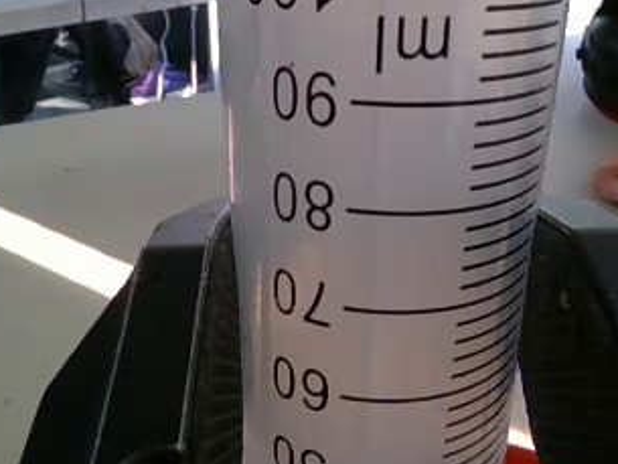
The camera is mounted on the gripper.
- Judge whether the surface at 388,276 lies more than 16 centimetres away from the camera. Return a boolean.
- false
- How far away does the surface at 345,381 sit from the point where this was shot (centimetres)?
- approx. 8.3 centimetres
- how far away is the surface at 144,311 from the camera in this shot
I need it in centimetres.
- approx. 7.3 centimetres
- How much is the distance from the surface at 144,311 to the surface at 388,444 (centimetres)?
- approx. 3.1 centimetres
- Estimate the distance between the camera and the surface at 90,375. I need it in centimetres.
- approx. 6.7 centimetres
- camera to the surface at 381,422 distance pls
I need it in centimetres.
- approx. 8.4 centimetres
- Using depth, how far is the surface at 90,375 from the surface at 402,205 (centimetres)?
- approx. 3.1 centimetres
